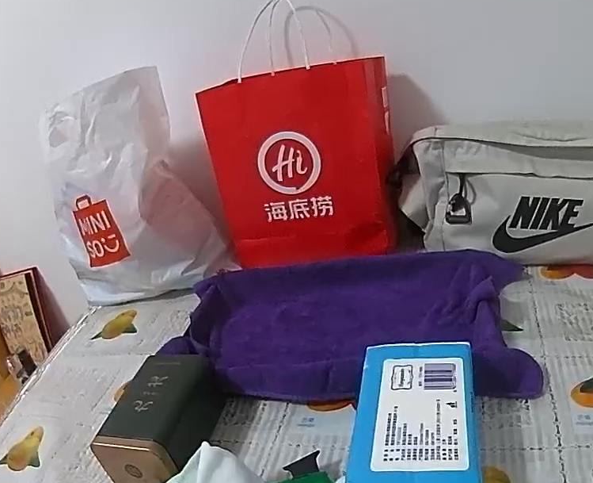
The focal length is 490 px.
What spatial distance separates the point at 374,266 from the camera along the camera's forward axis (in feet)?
1.965

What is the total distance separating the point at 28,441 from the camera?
48.4 cm

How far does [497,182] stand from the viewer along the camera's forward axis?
559mm

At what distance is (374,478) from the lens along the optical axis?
0.279m

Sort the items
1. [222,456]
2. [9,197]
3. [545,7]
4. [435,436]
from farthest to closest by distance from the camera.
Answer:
[9,197] > [545,7] > [222,456] > [435,436]

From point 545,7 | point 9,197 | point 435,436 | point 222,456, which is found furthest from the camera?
point 9,197

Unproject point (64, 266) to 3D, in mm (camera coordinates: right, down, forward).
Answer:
(-500, 26, 964)

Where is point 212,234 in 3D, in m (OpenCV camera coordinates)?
(-0.125, -0.014, 0.721)

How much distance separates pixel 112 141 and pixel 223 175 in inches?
6.49

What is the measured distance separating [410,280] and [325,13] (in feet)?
1.330

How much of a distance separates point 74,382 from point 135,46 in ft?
1.708

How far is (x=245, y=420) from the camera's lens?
1.448 feet

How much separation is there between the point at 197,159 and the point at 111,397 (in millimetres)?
416

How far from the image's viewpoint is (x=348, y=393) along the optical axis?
42.4cm

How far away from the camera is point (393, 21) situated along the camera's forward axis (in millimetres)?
645

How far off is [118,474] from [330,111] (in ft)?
1.511

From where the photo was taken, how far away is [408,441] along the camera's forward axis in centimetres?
29.9

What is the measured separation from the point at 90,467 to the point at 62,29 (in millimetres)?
722

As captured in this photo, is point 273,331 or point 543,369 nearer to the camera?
point 543,369

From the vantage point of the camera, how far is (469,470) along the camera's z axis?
0.871 ft

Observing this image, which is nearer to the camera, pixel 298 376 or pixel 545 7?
pixel 298 376

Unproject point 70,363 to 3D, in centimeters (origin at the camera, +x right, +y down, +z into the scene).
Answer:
(-32.2, 14.7, 61.6)
